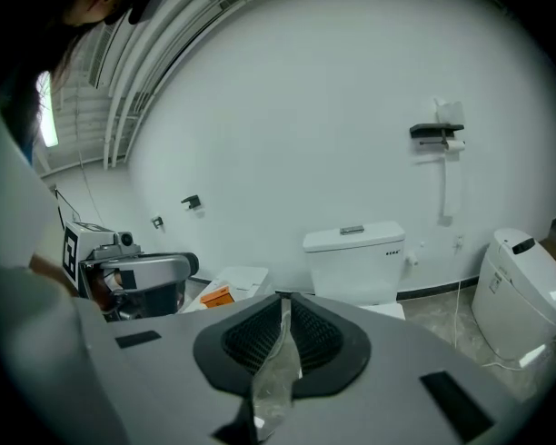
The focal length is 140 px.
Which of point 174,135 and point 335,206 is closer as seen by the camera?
point 335,206

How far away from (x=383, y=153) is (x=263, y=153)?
0.656m

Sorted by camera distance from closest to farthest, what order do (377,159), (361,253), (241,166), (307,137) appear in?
1. (361,253)
2. (377,159)
3. (307,137)
4. (241,166)

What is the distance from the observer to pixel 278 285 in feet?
3.744

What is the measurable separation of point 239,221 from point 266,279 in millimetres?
496

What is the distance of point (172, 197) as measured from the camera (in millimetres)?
1334

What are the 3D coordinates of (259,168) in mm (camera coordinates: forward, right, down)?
(825, -117, -338)

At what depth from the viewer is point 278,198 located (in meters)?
0.847

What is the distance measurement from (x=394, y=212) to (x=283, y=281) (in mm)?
946

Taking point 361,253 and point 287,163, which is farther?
point 287,163

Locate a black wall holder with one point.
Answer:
(436, 132)

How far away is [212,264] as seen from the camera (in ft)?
4.726

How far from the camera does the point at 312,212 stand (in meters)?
0.796

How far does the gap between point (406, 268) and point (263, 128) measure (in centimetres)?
124.3

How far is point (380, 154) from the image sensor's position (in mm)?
541

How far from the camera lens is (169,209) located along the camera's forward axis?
1.439 m

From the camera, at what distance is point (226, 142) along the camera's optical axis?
84.4 cm

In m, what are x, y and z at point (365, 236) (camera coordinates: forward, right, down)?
(0.408, 0.292, 0.046)
